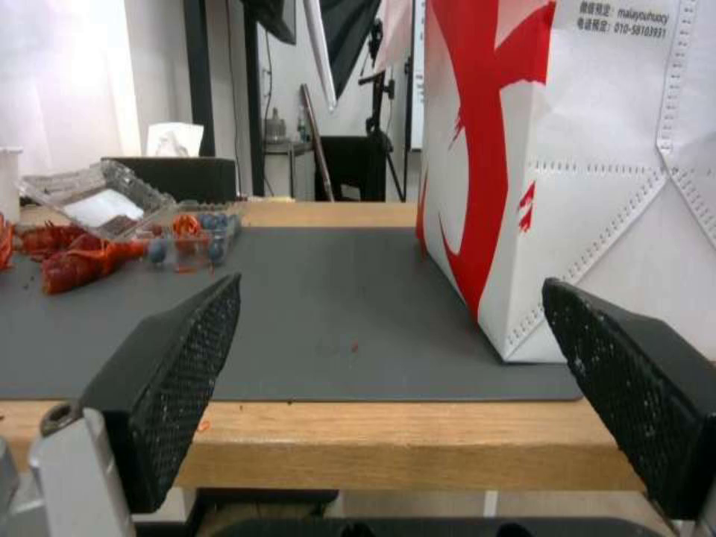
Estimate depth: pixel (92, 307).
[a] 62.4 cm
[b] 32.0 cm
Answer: [b]
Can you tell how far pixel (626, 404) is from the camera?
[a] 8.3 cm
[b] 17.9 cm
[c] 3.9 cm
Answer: [a]
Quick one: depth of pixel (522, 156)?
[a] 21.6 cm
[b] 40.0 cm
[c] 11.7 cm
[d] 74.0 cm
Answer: [a]
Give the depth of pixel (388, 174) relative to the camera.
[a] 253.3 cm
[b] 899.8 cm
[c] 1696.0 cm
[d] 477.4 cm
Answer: [a]
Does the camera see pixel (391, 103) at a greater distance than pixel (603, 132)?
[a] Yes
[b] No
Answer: [a]
